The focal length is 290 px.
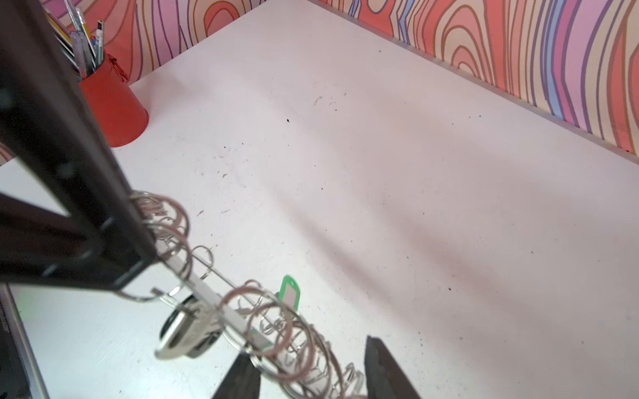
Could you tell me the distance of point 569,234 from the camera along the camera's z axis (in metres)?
0.371

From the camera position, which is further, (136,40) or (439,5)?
(136,40)

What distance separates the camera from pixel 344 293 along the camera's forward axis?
34.5cm

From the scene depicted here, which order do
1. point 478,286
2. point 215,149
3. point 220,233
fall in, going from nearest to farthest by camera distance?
point 478,286, point 220,233, point 215,149

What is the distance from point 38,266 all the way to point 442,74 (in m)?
0.582

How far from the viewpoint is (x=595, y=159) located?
0.422 m

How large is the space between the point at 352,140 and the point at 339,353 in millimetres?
281

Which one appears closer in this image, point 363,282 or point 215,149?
point 363,282

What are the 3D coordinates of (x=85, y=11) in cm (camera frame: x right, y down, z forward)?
(-40.6, -30.5, 47.1)

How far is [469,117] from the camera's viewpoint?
0.466 m

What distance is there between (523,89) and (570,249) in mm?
269

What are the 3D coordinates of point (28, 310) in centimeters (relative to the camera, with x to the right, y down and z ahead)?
(-36.2, 12.9, 34.5)

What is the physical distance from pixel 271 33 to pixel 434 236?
50.6cm

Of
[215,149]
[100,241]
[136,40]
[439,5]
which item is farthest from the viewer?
[136,40]

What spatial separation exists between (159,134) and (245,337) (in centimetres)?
48.1

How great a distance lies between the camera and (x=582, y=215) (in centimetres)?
38.2

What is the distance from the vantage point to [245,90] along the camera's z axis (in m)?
0.517

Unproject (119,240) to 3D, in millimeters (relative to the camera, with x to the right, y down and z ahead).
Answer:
(-49, 9, 69)

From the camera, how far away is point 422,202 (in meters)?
0.397

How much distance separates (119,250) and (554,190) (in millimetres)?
495

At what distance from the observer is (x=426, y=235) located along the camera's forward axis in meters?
0.375

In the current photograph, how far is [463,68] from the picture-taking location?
539 millimetres

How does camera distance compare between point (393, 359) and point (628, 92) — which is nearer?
point (393, 359)
